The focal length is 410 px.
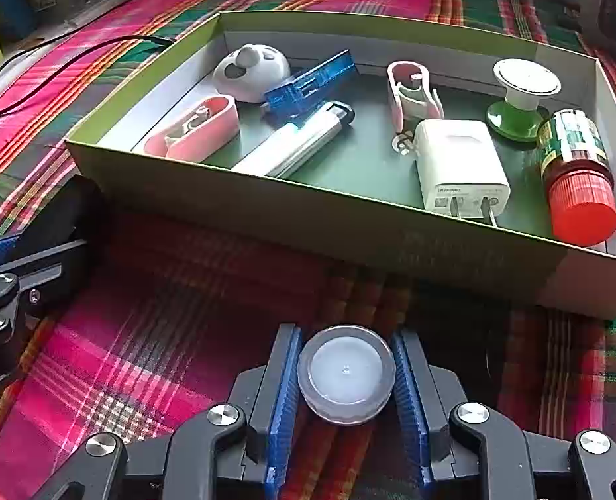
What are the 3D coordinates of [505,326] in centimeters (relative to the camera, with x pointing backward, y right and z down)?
(-12.7, 6.7, 2.7)

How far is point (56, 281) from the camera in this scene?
12.9 centimetres

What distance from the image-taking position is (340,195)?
121mm

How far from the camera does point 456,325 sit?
130mm

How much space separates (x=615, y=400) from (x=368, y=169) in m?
0.138

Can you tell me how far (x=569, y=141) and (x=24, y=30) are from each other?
0.688 metres

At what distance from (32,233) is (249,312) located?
99 millimetres

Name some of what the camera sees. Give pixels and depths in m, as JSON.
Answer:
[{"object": "blue case", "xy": [312, 85], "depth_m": 0.189}, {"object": "white charger", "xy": [461, 168], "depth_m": 0.142}, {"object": "box", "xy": [345, 234], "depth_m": 0.135}, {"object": "red-capped bottle", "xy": [577, 181], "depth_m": 0.126}]

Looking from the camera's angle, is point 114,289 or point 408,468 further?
point 114,289

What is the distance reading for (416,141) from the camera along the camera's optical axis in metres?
0.166

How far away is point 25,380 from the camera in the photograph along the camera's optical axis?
0.130m

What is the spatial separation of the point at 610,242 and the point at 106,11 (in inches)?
23.21

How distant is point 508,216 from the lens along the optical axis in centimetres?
15.3

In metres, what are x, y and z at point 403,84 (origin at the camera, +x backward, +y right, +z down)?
(-0.193, 0.048, -0.085)

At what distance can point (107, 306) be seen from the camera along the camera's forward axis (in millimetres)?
149

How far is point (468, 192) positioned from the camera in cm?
14.1

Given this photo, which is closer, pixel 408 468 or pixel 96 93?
pixel 408 468

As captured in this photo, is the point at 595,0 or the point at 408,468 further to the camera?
the point at 595,0
